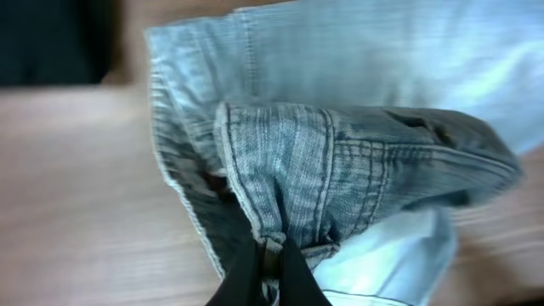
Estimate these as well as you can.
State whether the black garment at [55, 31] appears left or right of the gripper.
Left.

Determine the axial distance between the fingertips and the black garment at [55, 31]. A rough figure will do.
~0.17 m.

